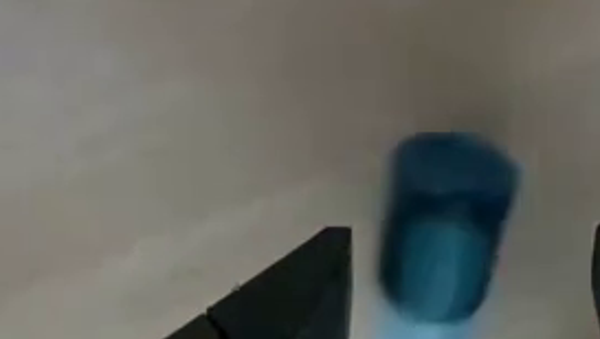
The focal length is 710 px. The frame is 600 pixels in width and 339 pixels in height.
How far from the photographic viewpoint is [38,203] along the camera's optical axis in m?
0.122

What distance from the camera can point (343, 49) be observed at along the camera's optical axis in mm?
105

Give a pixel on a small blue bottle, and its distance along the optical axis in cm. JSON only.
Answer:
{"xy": [442, 245], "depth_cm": 9.8}

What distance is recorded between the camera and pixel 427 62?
0.105 m

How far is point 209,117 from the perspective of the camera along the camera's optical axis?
11.2 centimetres

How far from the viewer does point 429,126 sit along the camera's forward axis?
0.109 meters

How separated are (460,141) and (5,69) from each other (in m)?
0.069

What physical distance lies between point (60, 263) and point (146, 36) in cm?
4.5

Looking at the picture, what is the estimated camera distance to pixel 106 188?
0.391ft

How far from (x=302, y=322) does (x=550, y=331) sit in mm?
70

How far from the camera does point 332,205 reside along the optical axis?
0.118m

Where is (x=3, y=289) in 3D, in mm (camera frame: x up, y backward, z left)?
(-20, -131, 51)

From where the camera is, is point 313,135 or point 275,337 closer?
point 275,337

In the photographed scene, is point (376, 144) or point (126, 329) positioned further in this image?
point (126, 329)

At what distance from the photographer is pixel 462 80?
0.105m

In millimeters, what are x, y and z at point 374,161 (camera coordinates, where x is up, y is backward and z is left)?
(1, -113, -12)

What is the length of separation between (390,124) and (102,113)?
4.4cm

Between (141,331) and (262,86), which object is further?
(141,331)
